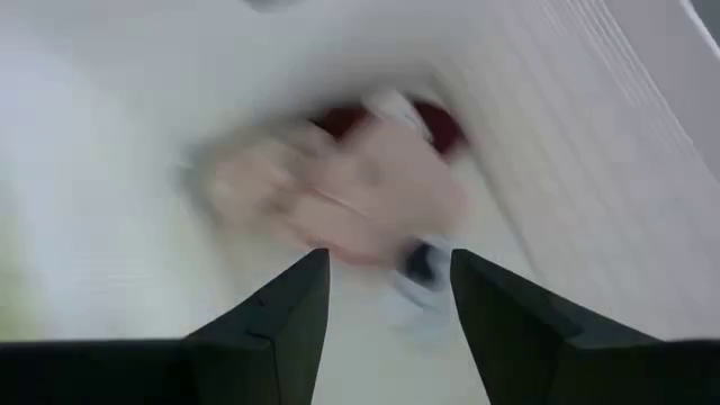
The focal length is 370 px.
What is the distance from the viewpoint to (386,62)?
274mm

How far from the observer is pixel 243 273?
1.004ft

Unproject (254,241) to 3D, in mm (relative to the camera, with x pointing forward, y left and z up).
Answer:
(315, 92, -31)

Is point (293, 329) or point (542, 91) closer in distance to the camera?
point (293, 329)

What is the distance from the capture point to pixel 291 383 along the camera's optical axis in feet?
0.222

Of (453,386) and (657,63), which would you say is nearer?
(657,63)

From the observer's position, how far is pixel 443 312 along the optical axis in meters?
0.332

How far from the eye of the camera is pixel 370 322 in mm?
327

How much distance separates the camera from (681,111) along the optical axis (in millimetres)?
189

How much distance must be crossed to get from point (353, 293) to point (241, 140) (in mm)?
163

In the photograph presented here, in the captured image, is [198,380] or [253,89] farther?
[253,89]

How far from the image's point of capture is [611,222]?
25.4 centimetres

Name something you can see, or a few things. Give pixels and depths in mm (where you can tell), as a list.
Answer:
- small white sock (416, 276)
- pale pink garment (350, 191): 288 mm

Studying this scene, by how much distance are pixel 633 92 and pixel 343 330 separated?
27.2 centimetres

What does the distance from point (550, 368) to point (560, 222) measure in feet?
0.881

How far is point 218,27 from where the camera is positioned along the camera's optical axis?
182 millimetres

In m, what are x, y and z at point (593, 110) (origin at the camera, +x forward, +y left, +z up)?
(0.230, -0.147, 0.060)

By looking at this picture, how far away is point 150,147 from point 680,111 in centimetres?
30.8
